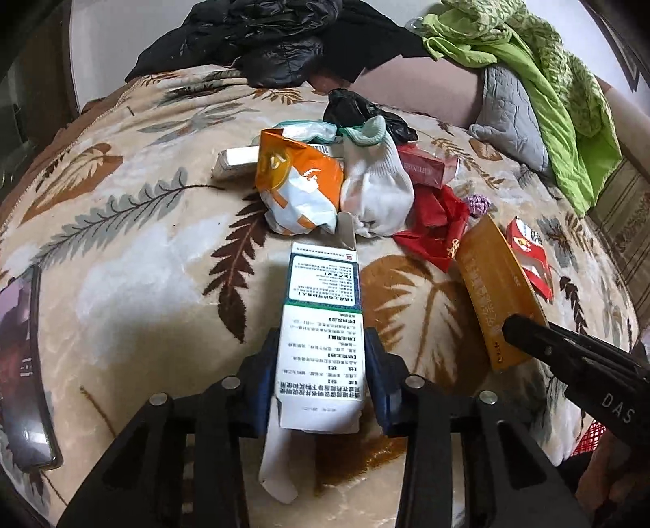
What's the depth to the point at [120, 198]? -> 0.17 m
Okay, the leaf-patterned blanket at [133, 243] versus the point at [248, 115]: which one's closer to the camera? -> the leaf-patterned blanket at [133, 243]
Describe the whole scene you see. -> Your black gripper is reaching over a beige, leaf-patterned cover, with a white printed carton near its jaws. Behind the carton is a pile of packets, boxes, wrappers and a white knitted item, with a phone on the left. Dark clothing, pillows and a bright green cloth are at the back, and part of a person's hand shows at the lower right.
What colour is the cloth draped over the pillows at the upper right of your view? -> Bright lime green
Need to know the nearer one: the point at [354, 78] or the white sock at [376, 186]. -> the white sock at [376, 186]
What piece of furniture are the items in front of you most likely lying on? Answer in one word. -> Bed
